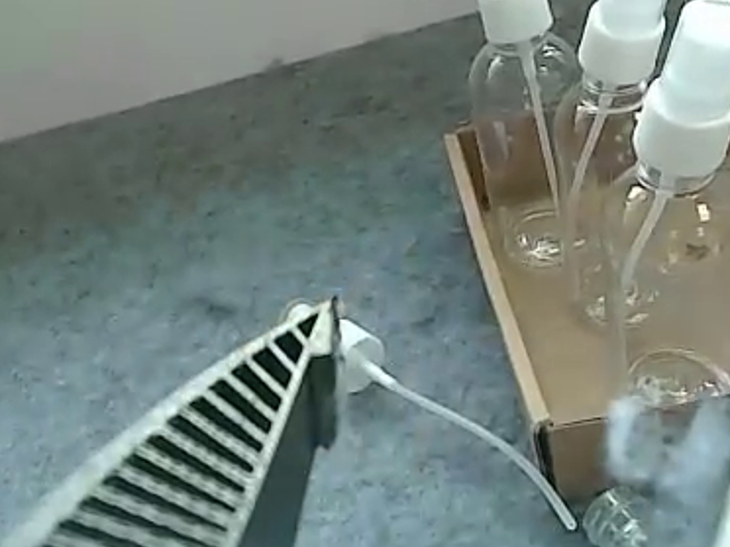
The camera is 26.0 cm above the table.
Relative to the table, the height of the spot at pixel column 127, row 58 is 2.9 cm.
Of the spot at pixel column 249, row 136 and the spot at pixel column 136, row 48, the spot at pixel column 136, row 48 is higher.
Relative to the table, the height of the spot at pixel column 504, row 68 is 9.4 cm.
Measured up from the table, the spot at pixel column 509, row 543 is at 0.0 cm.
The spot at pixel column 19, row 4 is 7.6 cm above the table.
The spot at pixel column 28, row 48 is 5.0 cm above the table.
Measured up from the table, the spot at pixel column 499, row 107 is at 7.9 cm.
